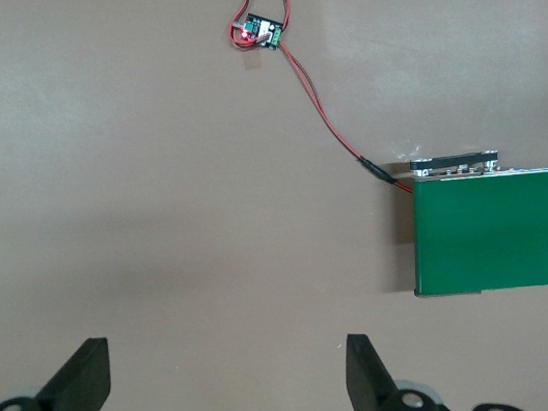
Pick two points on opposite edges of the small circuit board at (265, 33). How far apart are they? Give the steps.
Actual size: about 5.0 cm
Edges: (243, 26), (279, 37)
Apparent size = sqrt((279 - 243)^2 + (37 - 26)^2) = 38 px
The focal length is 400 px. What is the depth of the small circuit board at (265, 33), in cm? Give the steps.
Distance from the camera = focal length * actual size / apparent size = 400 * 5.0 / 38 = 52.6 cm
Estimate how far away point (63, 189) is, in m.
0.57
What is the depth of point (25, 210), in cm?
57.9
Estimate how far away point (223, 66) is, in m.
0.54
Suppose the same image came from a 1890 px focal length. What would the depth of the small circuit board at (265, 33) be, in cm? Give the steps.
Distance from the camera = focal length * actual size / apparent size = 1890 * 5.0 / 38 = 248.7 cm
